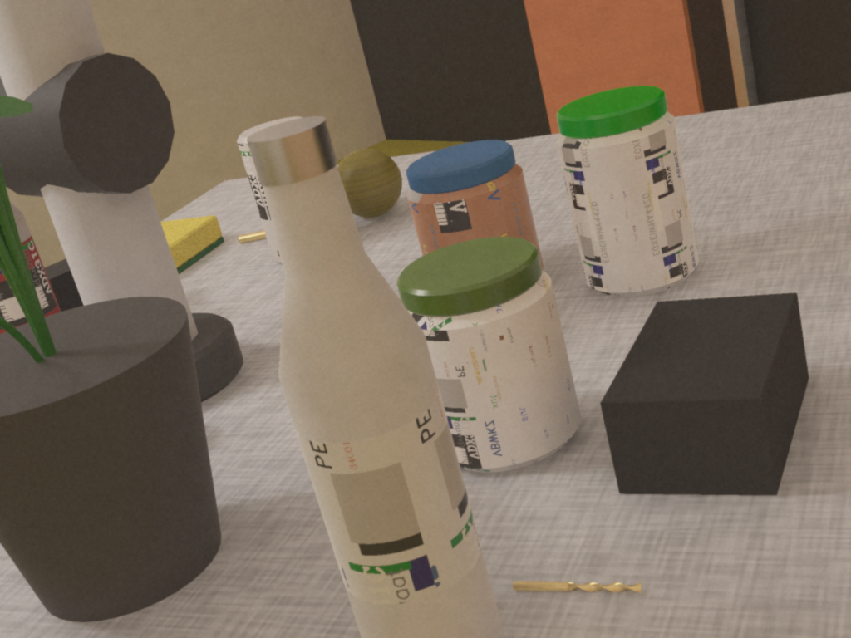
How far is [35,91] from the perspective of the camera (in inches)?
29.98

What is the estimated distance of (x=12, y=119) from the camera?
2.531ft

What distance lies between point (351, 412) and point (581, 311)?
397 millimetres

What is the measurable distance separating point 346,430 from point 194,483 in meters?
0.182

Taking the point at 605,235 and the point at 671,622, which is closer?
the point at 671,622

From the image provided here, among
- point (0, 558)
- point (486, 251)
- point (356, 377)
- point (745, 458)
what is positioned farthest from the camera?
point (0, 558)

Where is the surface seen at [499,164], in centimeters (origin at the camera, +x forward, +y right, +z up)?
(84.7, 5.2, 11.0)

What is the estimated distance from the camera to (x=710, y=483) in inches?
22.28

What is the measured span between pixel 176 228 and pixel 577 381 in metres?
0.599

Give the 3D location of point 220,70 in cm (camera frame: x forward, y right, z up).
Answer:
(466.8, -80.4, 97.7)

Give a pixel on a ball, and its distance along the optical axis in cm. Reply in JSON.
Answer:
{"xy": [370, 182], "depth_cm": 112.3}

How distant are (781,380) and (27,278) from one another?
0.371 meters

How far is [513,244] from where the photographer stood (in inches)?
25.27

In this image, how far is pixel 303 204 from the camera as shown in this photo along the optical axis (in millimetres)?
433

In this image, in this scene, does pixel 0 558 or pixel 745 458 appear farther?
pixel 0 558

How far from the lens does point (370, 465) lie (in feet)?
1.492

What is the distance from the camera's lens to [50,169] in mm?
768

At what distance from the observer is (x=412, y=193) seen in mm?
873
